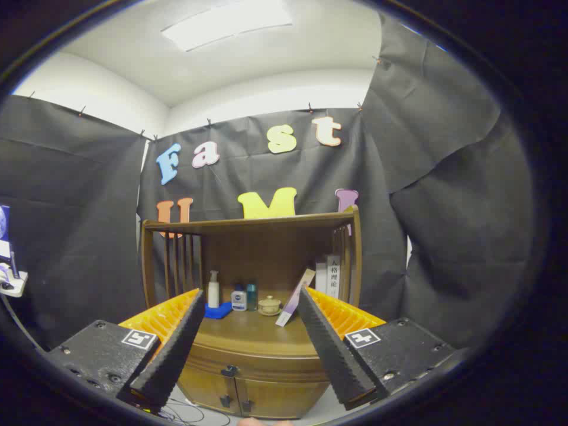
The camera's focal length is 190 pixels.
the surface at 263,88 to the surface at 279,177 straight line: 155.3 centimetres
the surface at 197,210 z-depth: 110.4 centimetres
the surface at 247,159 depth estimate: 115.7 centimetres
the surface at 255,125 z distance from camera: 121.7 centimetres
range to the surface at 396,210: 91.1 centimetres
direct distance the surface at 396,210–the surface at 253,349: 97.4 centimetres
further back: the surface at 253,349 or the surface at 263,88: the surface at 263,88
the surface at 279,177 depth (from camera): 110.4 centimetres
